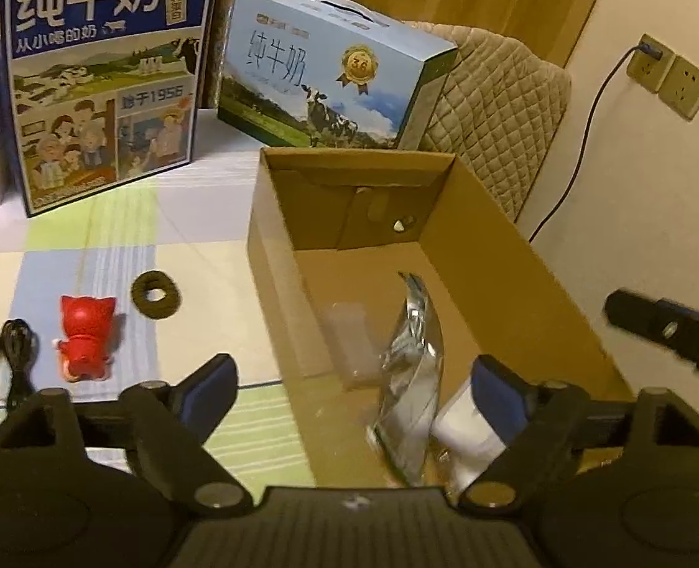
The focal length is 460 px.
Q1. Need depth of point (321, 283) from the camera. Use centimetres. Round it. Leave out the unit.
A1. 47

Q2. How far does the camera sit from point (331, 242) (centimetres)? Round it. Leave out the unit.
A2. 50

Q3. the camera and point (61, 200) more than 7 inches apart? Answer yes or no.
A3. Yes

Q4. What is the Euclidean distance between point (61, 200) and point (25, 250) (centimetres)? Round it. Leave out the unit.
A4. 7

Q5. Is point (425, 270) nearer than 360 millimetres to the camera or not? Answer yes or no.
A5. No

